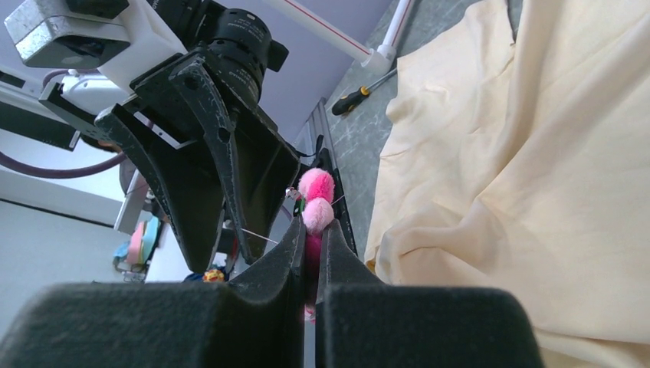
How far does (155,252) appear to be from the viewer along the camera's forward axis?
301.2 cm

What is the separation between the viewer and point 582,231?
24.2 centimetres

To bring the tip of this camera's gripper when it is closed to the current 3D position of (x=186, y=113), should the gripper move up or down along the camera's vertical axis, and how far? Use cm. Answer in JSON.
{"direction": "up", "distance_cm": 6.4}

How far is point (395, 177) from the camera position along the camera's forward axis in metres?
0.460

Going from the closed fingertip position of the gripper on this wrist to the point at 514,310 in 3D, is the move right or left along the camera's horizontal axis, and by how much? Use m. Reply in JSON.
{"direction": "right", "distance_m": 0.024}

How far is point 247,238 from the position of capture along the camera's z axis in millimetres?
200

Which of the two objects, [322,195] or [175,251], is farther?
[175,251]

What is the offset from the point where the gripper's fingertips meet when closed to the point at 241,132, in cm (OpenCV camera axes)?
(-5.1, -5.1, 6.2)

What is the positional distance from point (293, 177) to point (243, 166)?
0.137 ft

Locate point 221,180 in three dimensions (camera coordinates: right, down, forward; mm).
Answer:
(-66, -1, 200)

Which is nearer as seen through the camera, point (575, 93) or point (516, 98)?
point (575, 93)

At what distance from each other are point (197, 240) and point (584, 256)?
0.272m

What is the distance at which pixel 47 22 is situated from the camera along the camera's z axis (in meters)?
0.160

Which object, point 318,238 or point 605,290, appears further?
point 605,290

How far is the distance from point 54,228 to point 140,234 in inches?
26.15

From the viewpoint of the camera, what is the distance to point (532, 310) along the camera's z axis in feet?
0.753

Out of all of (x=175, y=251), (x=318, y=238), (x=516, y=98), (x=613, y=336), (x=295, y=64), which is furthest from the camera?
(x=175, y=251)

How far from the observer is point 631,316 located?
192 mm

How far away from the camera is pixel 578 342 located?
0.656 ft

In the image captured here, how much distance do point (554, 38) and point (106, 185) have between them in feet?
11.075

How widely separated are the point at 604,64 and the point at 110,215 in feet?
11.577

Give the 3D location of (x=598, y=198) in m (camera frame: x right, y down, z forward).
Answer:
(0.196, 0.011, 0.241)

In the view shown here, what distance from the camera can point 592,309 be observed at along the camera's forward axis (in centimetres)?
20.9

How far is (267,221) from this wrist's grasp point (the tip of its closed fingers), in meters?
0.080

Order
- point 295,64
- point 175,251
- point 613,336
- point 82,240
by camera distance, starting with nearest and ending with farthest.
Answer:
point 613,336 < point 295,64 < point 175,251 < point 82,240

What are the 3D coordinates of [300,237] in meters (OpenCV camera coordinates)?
(-0.011, 0.019, 0.113)

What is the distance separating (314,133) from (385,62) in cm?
27.4
